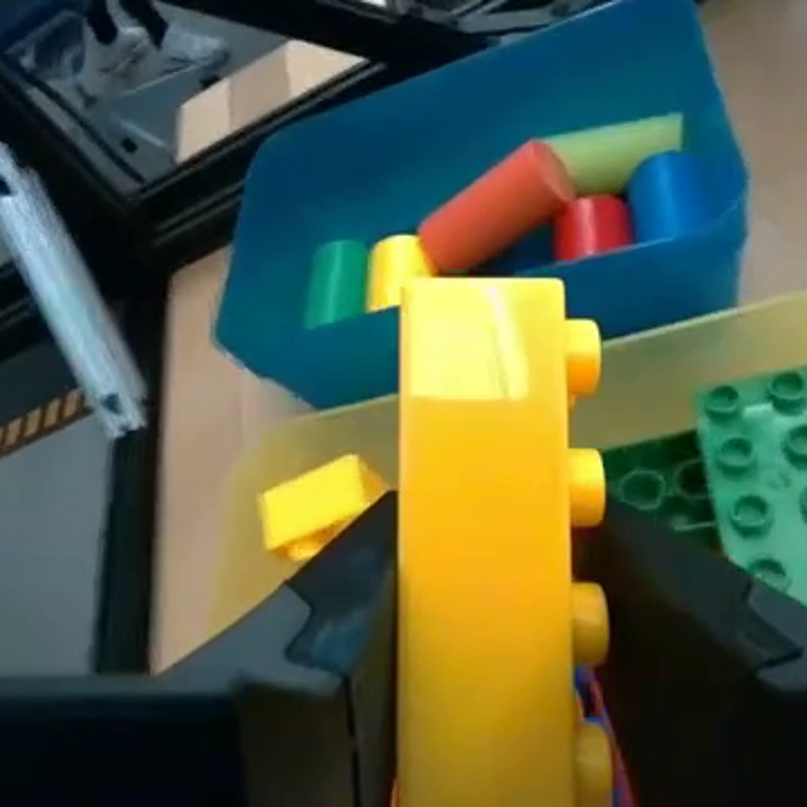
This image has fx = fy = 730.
Say whether the green brick at <785, 485> is left of the gripper. True or false?
Answer: false
Is the small yellow brick at <312, 498> left or right of the robot hand?
Answer: left
Which way should you move, and how far in each direction, so you point directly at the long yellow block at <478, 427> in centimetres?
Answer: left 0.4 centimeters / up 2.4 centimeters
By how much should the gripper move forward to bring its tips level with the green brick at <785, 485> in centimetres?
Answer: 6.3 centimeters
How far past the fingertips, in the pointing direction, is the small yellow brick at <312, 498> in centimetres?
Answer: 9.0 centimeters
